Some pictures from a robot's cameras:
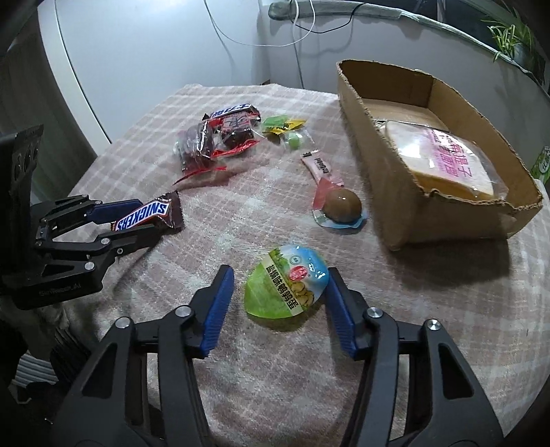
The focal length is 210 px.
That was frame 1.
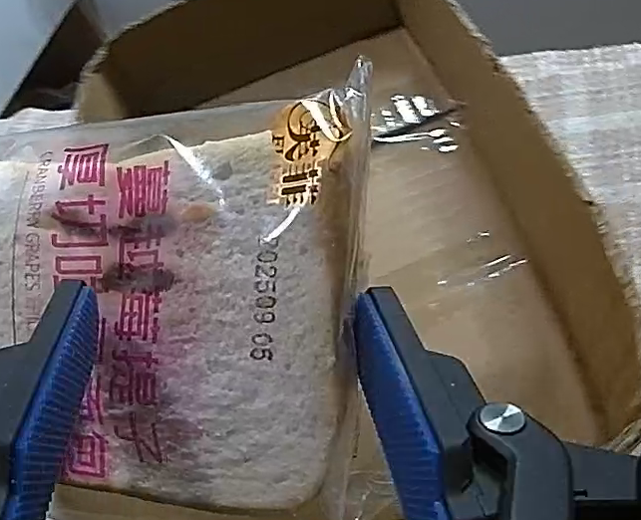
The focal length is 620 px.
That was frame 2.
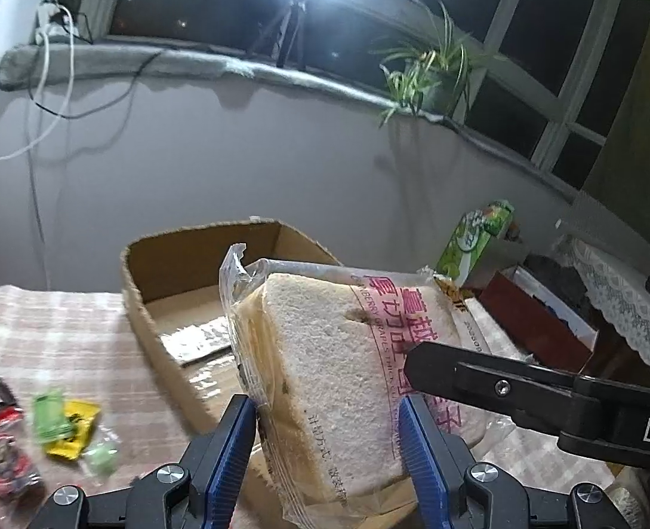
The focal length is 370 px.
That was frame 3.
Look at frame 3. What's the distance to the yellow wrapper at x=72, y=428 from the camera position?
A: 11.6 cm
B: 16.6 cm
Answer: B
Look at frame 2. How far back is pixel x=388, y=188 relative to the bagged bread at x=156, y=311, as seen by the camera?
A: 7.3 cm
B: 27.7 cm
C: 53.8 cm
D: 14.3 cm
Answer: D
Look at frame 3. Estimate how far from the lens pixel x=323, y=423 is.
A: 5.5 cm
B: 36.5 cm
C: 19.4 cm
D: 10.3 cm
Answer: D
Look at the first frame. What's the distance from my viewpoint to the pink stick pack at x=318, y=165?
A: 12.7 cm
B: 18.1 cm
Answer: B
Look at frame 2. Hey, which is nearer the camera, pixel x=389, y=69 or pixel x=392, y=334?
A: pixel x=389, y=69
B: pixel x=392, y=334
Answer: B
